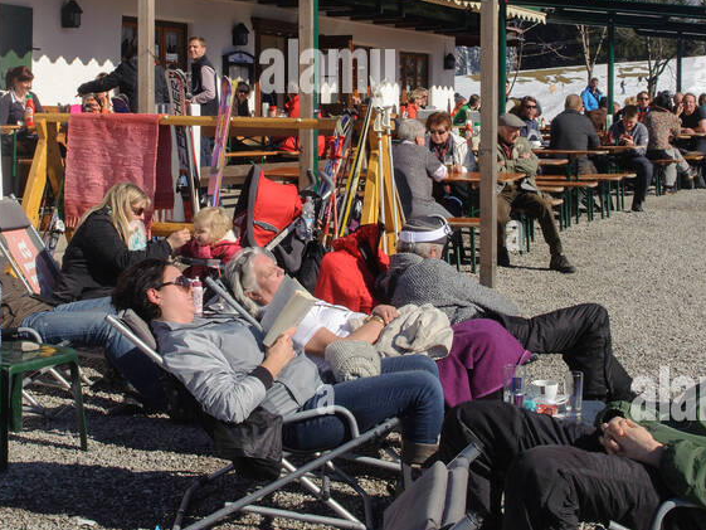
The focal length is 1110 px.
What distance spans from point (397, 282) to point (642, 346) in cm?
260

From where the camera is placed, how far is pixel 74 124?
784 cm

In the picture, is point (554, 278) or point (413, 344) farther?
point (554, 278)

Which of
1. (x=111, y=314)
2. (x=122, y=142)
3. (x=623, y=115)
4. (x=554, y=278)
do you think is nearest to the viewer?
(x=111, y=314)

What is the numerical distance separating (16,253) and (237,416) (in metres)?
3.30

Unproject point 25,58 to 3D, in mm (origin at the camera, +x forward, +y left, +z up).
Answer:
(11577, 3499, 2198)

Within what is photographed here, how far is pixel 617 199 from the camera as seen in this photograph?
47.6 ft

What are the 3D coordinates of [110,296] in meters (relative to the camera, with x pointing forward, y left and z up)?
(5.71, 1.25, -0.16)

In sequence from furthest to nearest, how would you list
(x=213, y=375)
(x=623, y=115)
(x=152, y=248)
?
1. (x=623, y=115)
2. (x=152, y=248)
3. (x=213, y=375)

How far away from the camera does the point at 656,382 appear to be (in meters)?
6.20

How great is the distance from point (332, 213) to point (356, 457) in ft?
11.4

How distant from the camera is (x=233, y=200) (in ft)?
42.0

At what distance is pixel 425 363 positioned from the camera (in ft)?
14.3

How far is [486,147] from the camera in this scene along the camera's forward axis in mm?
7330

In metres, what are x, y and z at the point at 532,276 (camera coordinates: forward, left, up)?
(9.34, -1.50, -0.08)

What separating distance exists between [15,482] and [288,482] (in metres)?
1.39

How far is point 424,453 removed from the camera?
419 centimetres

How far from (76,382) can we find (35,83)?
7506 millimetres

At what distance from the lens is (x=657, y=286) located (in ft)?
29.5

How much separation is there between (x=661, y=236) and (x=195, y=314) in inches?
312

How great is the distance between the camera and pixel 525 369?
248 inches

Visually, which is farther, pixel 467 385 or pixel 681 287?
pixel 681 287

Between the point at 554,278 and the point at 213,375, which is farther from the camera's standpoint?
the point at 554,278
